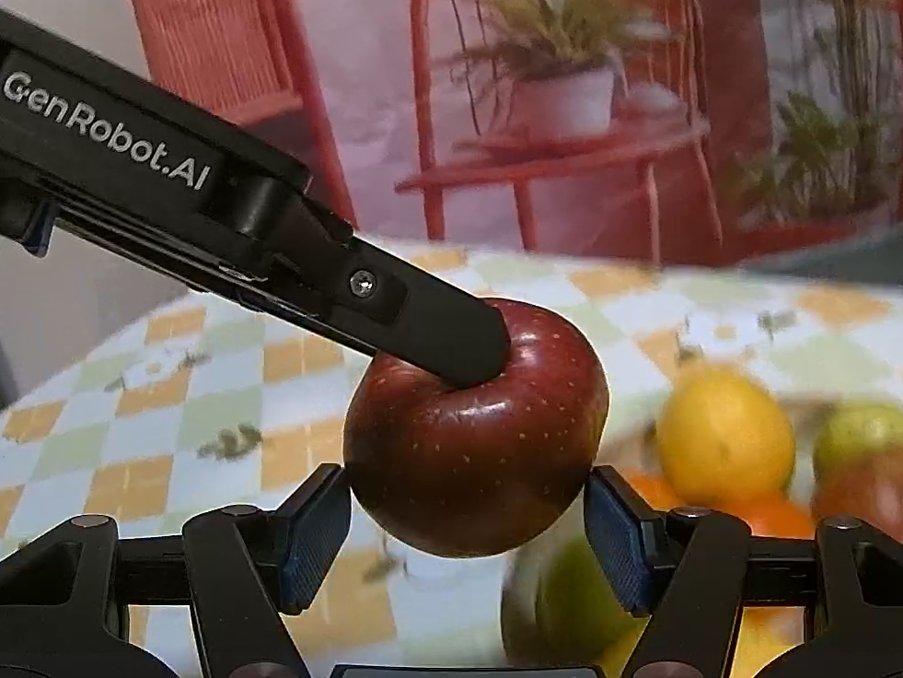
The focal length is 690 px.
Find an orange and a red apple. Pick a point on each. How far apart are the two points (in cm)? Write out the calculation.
Orange: at (726, 439), depth ≈ 22.9 cm
Red apple: at (460, 473), depth ≈ 12.6 cm
Gap in the image plane ≈ 9.4 cm
Depth gap = 22.9 − 12.6 = 10.3 cm
Total distance = √(gap in the image plane² + depth gap²) = √(9.4² + 10.3²) = 13.9 cm
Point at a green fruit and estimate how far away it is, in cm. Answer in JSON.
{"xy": [869, 427], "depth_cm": 22.3}
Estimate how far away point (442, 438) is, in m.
0.13
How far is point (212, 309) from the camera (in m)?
0.55
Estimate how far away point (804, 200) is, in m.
1.02
